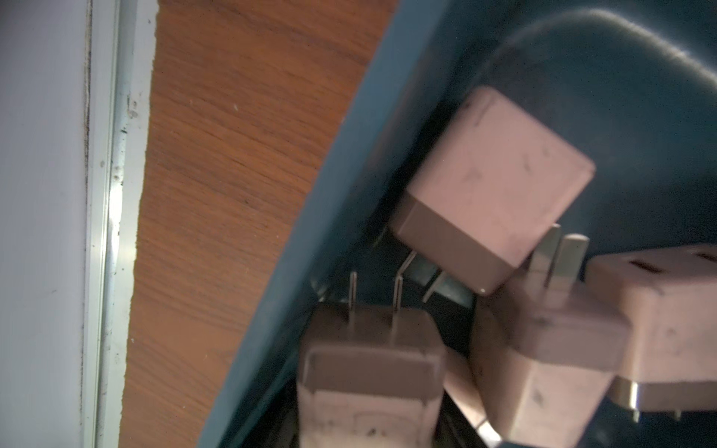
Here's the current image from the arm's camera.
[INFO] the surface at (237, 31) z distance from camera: 3.8 in
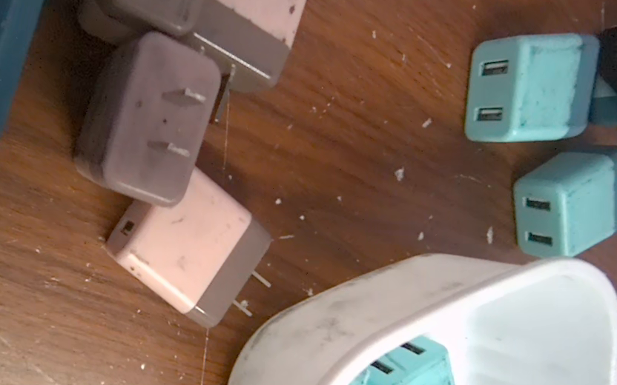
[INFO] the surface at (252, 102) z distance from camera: 7.9 in
